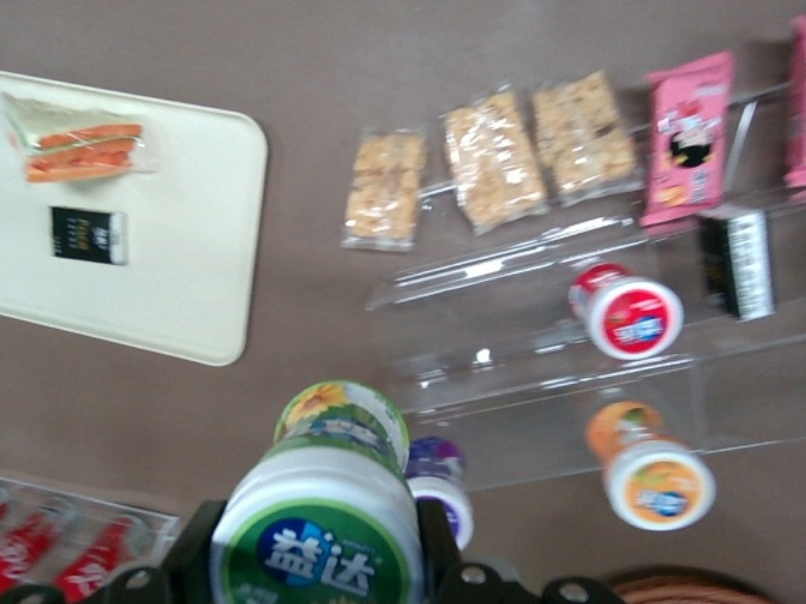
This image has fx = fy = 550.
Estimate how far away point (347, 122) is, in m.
0.521
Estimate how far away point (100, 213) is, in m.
0.558
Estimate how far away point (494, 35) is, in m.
0.479
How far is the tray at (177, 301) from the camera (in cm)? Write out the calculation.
Actual span ≈ 27.0 cm
Opposite edges: (65, 328), (107, 91)
Span in the image = √((107 − 65)² + (328 − 91)²) = 241 px
Depth = focal length × actual span / span in the image = 550 × 27.0 / 241 = 61.6 cm
